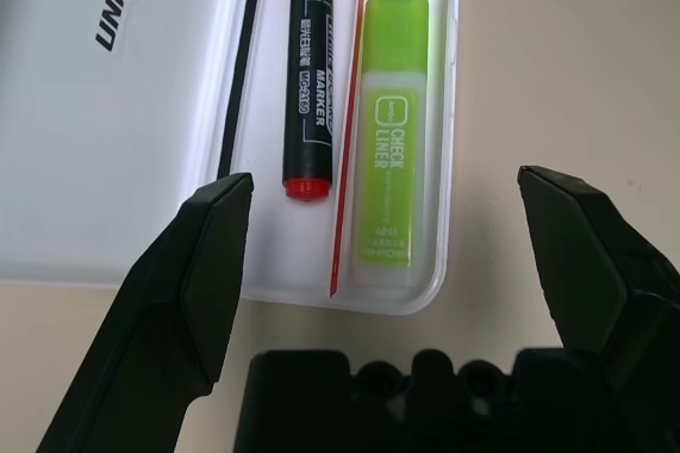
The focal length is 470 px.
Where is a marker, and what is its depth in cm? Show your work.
Pixel: (307, 149)
Opposite edges: (289, 57), (333, 58)
Span in the image = sqrt((333 - 289)**2 + (58 - 57)**2) = 44 px
True span ~ 1.7 cm
Depth = focal length * true span / span in the image = 470 * 1.7 / 44 = 18.2 cm
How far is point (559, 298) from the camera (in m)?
0.100
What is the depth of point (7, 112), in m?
0.120
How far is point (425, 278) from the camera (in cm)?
16.2
